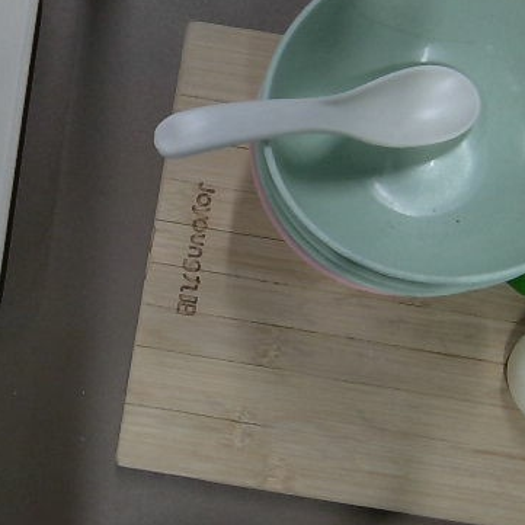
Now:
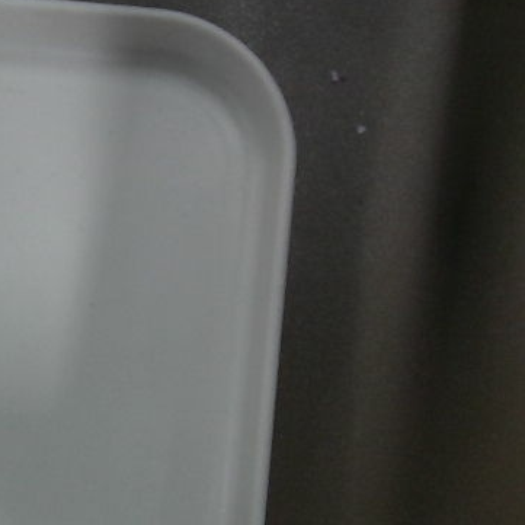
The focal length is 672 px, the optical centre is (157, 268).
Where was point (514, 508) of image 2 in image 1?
[125, 120]
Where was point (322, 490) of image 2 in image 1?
[42, 120]
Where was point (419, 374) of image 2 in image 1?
[82, 67]
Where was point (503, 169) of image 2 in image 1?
out of view
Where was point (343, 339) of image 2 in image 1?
[48, 55]
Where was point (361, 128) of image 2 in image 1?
out of view
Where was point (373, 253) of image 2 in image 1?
[59, 16]
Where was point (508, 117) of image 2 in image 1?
out of view
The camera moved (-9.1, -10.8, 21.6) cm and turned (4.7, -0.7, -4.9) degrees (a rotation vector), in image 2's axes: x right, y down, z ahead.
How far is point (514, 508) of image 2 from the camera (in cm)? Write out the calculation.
Same point in image 1: (125, 120)
Lens distortion: small
With the camera's turn undone = (125, 120) rotated by (-4.7, 0.7, 4.9) degrees = (144, 175)
Shift in x = 144 - 514 = -370 px
Pixels from centre = 144 - 157 = -13 px
Depth = (focal length × move right - pixels from centre × move ahead) / shift = (672 × (-9.1) - (-13) × 21.6) / (-370) = (-6115.2 - (-280.8)) / (-370) = -5834.4 / (-370) = 15.8 cm
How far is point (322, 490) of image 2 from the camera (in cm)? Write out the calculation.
Same point in image 1: (42, 120)
Lens distortion: small
With the camera's turn undone = (42, 120) rotated by (-4.7, 0.7, 4.9) degrees = (63, 168)
Shift in y = 168 - 490 = -322 px
Pixels from centre = 168 - 268 = -100 px
Depth = (focal length × move down - pixels from centre × move ahead) / shift = (672 × (-10.8) - (-100) × 21.6) / (-322) = (-7257.6 - (-2160)) / (-322) = -5097.6 / (-322) = 15.8 cm
